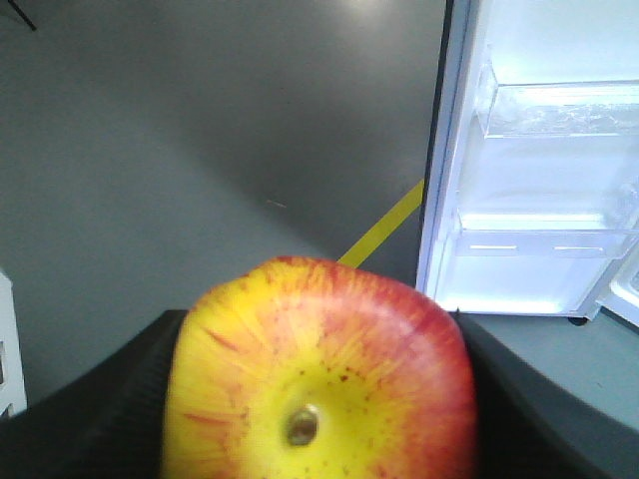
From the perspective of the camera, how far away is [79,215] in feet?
4.971

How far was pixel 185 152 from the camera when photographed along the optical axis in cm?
164.7

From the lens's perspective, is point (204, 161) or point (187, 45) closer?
point (204, 161)

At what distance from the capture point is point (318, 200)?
4.800ft

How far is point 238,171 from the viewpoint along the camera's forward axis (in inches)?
61.76

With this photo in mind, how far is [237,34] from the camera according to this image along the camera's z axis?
6.757 ft

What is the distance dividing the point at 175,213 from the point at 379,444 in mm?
1468

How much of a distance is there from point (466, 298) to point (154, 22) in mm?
1833

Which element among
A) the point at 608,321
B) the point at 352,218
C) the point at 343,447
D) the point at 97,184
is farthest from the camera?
the point at 97,184

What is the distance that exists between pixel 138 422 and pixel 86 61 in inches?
89.42

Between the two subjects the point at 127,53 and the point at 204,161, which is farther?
the point at 127,53

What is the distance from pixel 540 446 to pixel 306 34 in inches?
82.90

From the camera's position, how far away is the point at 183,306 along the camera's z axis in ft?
4.211

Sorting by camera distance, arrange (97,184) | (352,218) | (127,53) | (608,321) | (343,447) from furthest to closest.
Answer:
(127,53) > (97,184) > (352,218) > (608,321) > (343,447)

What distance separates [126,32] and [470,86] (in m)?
1.956

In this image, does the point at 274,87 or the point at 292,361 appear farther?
the point at 274,87

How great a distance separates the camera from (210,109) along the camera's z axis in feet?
5.825

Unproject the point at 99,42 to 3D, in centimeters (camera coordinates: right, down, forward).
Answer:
(-93.2, -76.4, 212.1)

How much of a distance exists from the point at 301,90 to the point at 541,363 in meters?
1.190

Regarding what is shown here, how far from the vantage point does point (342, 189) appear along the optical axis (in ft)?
4.858

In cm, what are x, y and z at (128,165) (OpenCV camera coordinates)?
(-62.5, -18.7, 163.2)

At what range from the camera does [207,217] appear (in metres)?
1.465

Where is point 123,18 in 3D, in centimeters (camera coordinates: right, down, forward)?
(-87.2, -91.0, 222.8)
